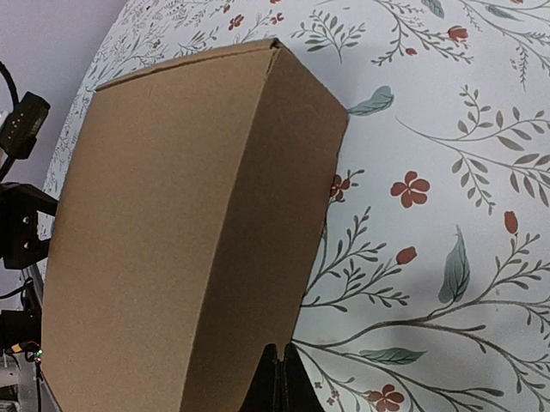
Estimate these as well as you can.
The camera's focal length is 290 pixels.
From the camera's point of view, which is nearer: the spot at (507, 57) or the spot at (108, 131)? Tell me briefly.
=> The spot at (507, 57) is the nearer one.
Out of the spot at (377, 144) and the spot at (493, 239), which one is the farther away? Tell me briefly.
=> It would be the spot at (377, 144).
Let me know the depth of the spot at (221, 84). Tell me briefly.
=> I'd estimate 11 cm.
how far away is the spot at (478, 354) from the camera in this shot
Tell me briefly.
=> Looks like 9 cm.
